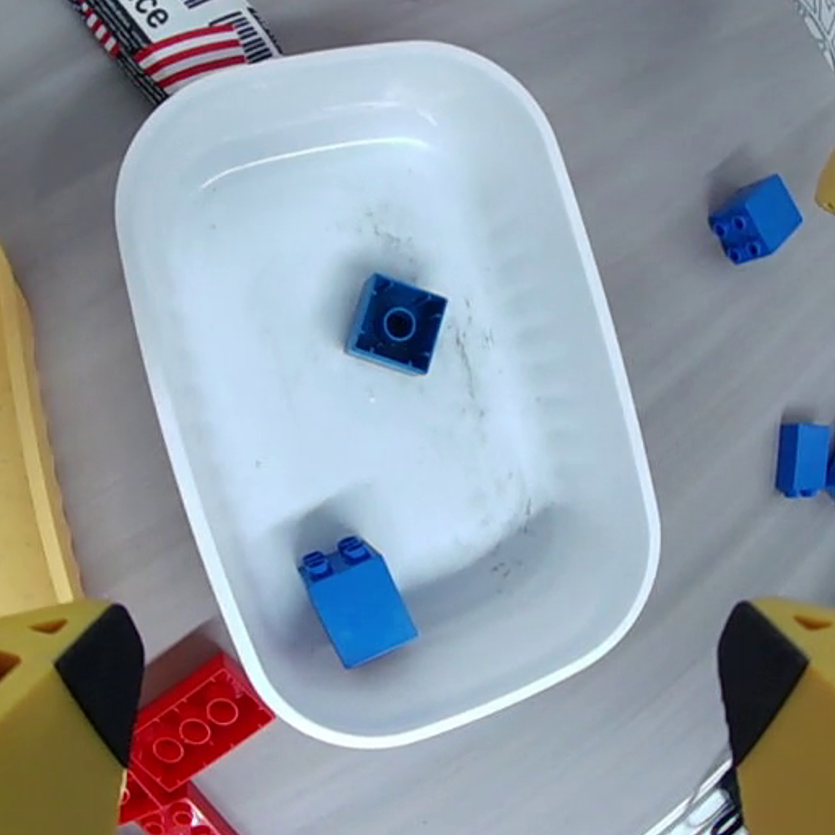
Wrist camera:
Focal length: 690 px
Suppose the white tray at (285, 179) moved straight down the image without any sideways drift. Would it end up in the right half of the frame?

no

To slide the white tray at (285, 179) toward the centre of the photo, which side of it should I push, right or left?

left

